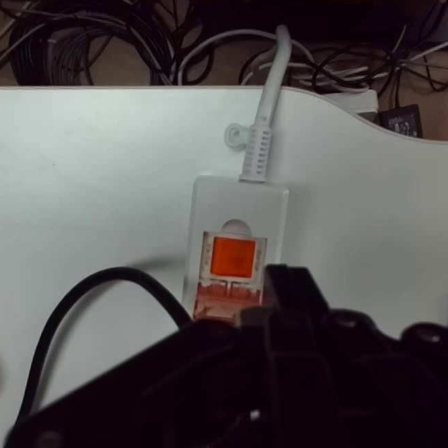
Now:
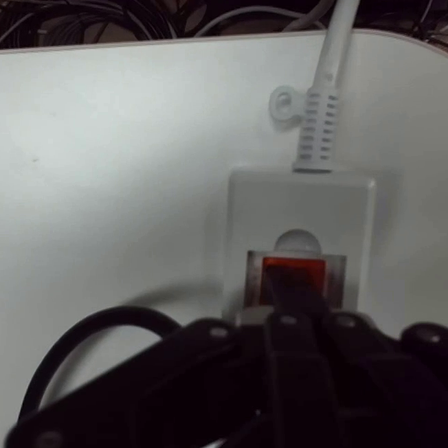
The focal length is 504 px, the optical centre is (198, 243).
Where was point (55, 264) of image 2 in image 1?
[69, 239]
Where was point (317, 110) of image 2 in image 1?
[255, 141]
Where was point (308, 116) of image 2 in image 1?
[250, 144]
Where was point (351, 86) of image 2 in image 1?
[282, 124]
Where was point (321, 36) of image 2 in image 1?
[260, 90]
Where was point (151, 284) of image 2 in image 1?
[136, 251]
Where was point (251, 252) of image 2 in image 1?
[205, 233]
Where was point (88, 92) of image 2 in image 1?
[100, 118]
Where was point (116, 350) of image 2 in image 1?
[115, 301]
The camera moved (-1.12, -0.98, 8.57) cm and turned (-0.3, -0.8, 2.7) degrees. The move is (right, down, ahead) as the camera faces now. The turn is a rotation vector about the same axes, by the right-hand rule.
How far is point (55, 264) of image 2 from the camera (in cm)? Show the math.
Same point in image 1: (69, 239)
Lens distortion: small
Corrected for the turn = (69, 239) rotated by (0.3, 0.8, -2.7) degrees = (76, 242)
Shift in y = 242 − 264 = -22 px
Pixels from centre = 242 − 243 = -1 px
Depth = (focal length × move down − pixels from centre × move ahead) ÷ shift = (504 × (-0.98) − (-1) × 8.57) ÷ (-22) = (-493.92 − (-8.57)) ÷ (-22) = -485.35 ÷ (-22) = 22.1 cm
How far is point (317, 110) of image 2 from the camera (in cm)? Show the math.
Same point in image 1: (255, 141)
Lens distortion: small
Corrected for the turn = (255, 141) rotated by (0.3, 0.8, -2.7) degrees = (257, 135)
Shift in x = 257 − 317 = -60 px
Pixels from centre = 257 − 198 = 59 px
Depth = (focal length × move right − pixels from centre × move ahead) ÷ shift = (504 × (-1.12) − 59 × 8.57) ÷ (-60) = (-564.48 − 505.63) ÷ (-60) = -1070.11 ÷ (-60) = 17.8 cm
